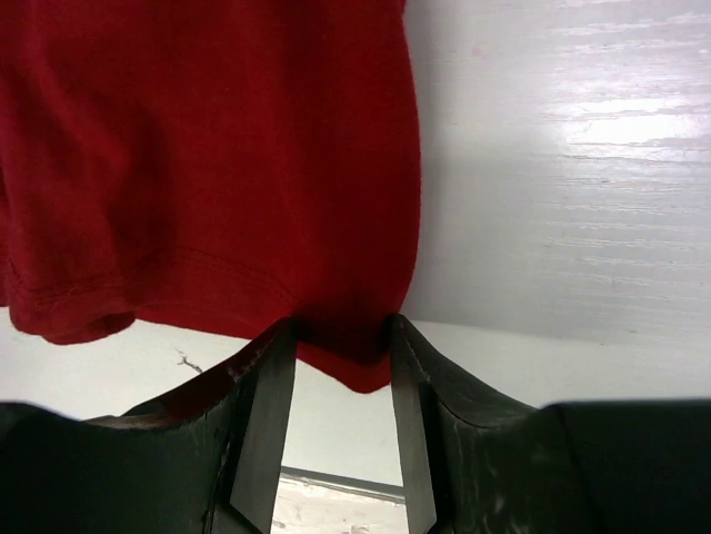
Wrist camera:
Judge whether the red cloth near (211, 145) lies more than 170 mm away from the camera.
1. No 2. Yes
1
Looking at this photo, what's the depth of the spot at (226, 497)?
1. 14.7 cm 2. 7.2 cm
2
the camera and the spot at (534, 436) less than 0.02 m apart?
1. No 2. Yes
1
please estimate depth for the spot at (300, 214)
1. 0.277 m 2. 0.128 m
2
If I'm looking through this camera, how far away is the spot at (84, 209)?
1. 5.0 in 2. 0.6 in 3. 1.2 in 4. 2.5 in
1
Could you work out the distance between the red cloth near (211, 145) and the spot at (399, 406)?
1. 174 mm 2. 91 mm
2
